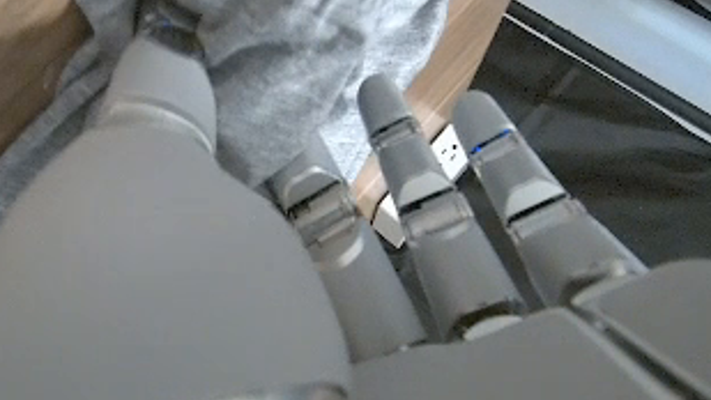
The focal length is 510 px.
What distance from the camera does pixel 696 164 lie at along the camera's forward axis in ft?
2.495

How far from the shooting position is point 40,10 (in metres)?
0.118

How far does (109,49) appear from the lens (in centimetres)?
12.9

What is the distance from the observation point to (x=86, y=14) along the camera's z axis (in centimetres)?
12.3

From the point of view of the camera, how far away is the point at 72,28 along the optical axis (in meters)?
0.130

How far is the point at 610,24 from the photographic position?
1.473 metres

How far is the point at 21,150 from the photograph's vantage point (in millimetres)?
131

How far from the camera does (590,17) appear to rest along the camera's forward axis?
4.898ft
